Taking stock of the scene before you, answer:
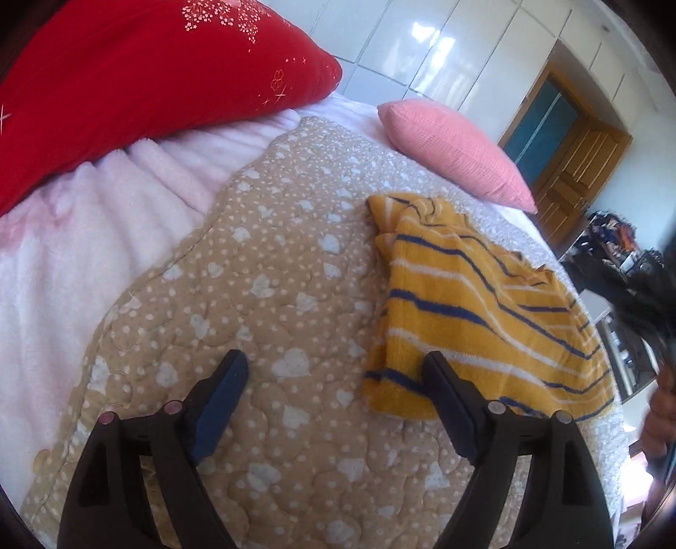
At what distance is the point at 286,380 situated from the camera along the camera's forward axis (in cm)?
10.9

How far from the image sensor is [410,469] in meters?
0.10

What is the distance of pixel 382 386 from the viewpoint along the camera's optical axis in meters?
0.11

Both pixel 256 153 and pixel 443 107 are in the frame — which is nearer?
pixel 256 153

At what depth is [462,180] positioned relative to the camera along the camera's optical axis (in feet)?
1.59

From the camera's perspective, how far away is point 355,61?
1.34 meters

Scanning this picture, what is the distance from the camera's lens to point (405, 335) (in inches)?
4.68

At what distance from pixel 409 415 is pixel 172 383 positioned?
0.10 m

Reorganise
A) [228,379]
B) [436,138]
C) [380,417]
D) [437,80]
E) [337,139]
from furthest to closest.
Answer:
[437,80]
[436,138]
[337,139]
[380,417]
[228,379]

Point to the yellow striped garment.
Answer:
(477,312)

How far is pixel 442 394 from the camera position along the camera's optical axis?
0.283 feet

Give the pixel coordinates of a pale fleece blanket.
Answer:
(85, 236)

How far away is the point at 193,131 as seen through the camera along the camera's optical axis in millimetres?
237

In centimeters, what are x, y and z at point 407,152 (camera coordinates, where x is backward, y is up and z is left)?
(-47.5, 27.1, -15.0)

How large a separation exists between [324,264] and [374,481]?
131mm

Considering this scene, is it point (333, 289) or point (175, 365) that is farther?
point (333, 289)

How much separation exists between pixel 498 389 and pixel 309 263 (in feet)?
0.45

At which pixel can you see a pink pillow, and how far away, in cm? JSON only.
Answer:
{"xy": [456, 152], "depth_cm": 43.4}

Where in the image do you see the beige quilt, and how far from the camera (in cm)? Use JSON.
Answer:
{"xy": [262, 270], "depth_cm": 14.4}

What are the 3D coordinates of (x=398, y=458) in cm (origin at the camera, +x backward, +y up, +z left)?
(-10.3, -8.5, -3.1)

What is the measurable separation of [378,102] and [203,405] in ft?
6.77

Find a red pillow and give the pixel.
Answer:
[148, 76]
